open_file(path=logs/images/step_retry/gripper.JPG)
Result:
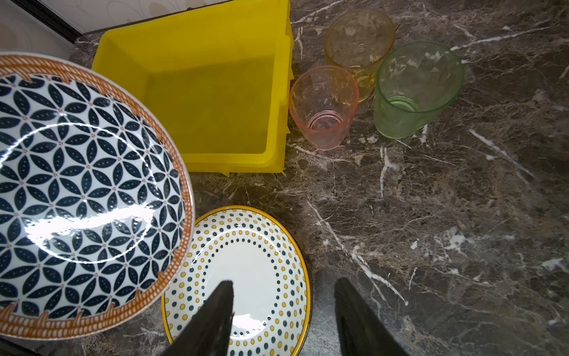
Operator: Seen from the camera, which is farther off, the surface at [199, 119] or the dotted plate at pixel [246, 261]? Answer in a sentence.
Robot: The surface at [199, 119], it's more distant.
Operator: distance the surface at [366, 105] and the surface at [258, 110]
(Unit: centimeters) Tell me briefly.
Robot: Roughly 18.2 cm.
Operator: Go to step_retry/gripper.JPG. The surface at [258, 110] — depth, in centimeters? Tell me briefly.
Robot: Depth: 35.9 cm.
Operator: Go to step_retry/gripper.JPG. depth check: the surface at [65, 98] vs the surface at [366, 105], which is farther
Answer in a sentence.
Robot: The farther one is the surface at [366, 105].
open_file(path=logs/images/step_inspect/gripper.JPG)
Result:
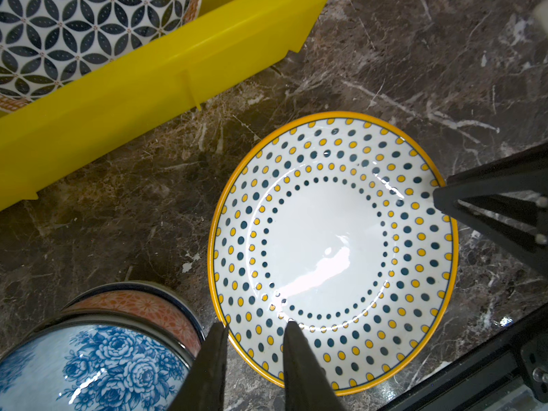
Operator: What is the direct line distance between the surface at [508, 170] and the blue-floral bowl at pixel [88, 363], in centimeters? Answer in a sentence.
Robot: I get 29.7 cm.
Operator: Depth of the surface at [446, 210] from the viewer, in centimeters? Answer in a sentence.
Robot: The camera is 18.7 cm from the surface at [446, 210].
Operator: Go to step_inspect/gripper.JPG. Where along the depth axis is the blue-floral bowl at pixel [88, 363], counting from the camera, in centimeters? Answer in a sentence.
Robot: That's 15.1 cm.
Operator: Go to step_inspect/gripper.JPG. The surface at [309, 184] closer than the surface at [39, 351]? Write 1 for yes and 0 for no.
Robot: 0
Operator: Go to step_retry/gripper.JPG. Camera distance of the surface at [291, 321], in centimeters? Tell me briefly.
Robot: 25.3 cm, roughly.
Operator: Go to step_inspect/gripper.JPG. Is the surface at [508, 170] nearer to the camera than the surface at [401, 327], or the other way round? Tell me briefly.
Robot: Should be the surface at [508, 170].
